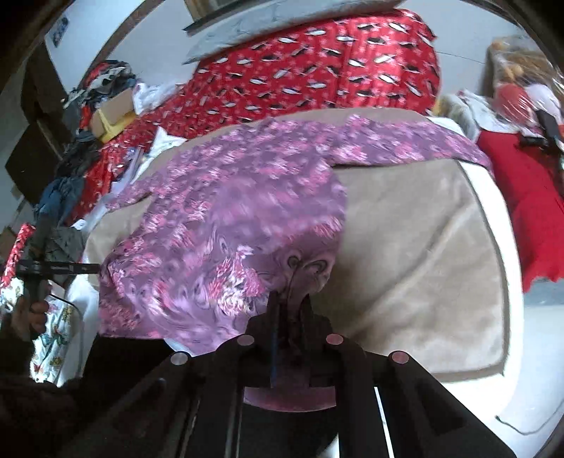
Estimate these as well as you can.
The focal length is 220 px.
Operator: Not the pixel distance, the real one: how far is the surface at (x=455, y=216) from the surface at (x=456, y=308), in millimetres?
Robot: Somewhere around 119 millimetres.
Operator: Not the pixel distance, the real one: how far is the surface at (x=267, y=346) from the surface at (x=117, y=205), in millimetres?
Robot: Somewhere around 711 millimetres.
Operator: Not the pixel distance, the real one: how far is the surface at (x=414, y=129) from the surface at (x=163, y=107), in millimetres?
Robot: Somewhere around 933 millimetres.
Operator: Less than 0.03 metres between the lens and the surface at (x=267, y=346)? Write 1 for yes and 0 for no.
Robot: 0
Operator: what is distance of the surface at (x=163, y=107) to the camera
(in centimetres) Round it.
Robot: I'd estimate 69 centimetres.
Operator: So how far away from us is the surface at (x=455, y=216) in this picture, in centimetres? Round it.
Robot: The surface at (x=455, y=216) sits about 22 centimetres away.
